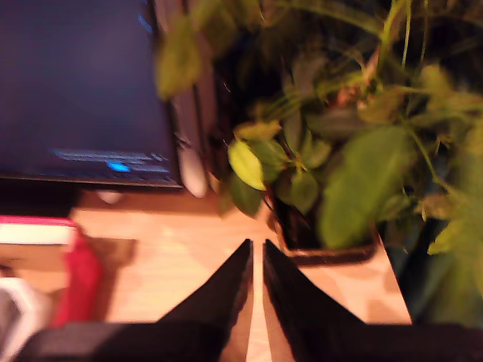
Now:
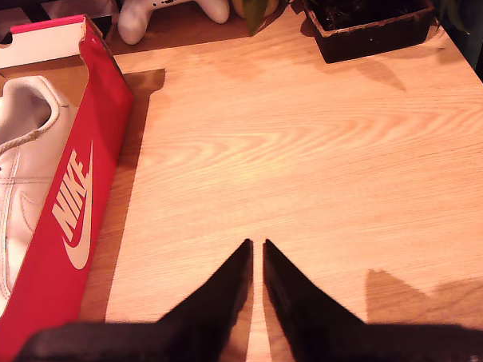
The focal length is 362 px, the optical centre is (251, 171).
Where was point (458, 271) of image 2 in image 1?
out of view
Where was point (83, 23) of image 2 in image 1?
[71, 230]
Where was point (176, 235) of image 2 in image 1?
out of view
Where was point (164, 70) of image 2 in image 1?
[136, 242]
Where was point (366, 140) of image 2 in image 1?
out of view
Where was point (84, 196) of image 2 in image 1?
out of view
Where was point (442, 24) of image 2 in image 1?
[385, 245]
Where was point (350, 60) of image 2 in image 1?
[307, 269]
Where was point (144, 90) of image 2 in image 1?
[115, 262]
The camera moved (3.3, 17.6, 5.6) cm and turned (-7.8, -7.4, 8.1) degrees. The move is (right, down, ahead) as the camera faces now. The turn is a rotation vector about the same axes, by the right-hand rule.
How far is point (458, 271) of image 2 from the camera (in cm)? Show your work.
Match in image 1: out of view, so can't triangulate
Depth by eye ≈ 26.2 cm
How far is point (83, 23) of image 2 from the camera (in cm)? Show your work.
Match in image 1: (71, 230)
Lens distortion: small
Without the rotation = (71, 230) rotated by (7.8, 7.4, -8.1) degrees = (134, 198)
Parallax in y = 198 − 23 = 175 px
Pixels from centre = 198 − 171 = 27 px
Depth = (focal length × move down − pixels from centre × move ahead) / parallax = (362 × 17.6 − 27 × 5.6) / 175 = (6371.2 − 151.2) / 175 = 6220 / 175 = 35.5 cm
